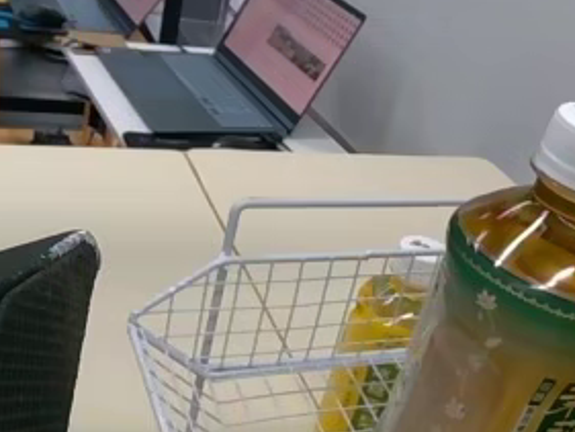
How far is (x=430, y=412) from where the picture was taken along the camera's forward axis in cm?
23.7

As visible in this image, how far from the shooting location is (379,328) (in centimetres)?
45.6

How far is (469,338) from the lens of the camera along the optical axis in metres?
0.220

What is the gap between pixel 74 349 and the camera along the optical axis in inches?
3.82

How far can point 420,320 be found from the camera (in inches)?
9.86

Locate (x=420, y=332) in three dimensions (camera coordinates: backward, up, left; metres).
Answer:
(-0.246, -0.036, -0.041)

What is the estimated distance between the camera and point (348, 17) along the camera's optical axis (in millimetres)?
1122

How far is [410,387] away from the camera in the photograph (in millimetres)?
248

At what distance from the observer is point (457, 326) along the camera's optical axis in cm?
22.4

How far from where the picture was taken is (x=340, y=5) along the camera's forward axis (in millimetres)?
1144
